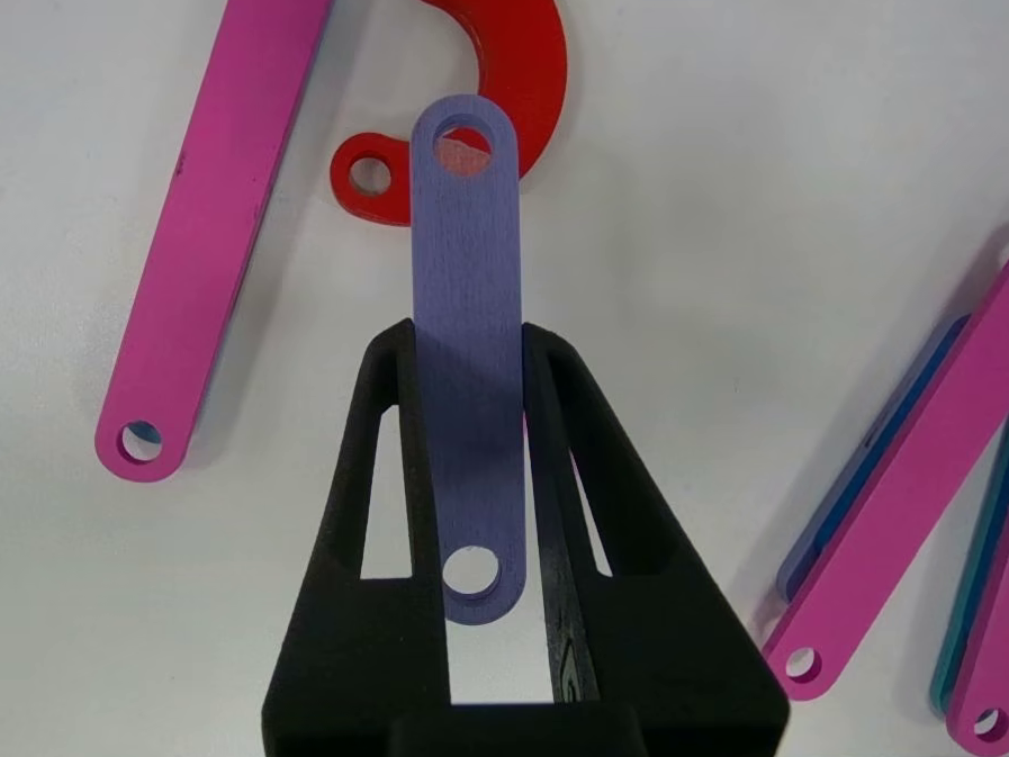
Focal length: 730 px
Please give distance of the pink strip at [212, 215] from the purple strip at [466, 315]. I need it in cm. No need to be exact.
7 centimeters.
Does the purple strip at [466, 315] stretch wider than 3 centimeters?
No.
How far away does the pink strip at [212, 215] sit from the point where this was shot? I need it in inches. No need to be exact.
6 inches.
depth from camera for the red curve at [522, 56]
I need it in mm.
163 millimeters.
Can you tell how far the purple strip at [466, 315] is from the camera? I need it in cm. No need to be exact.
12 centimeters.
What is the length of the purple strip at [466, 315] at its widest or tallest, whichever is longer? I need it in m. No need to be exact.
0.09 meters.
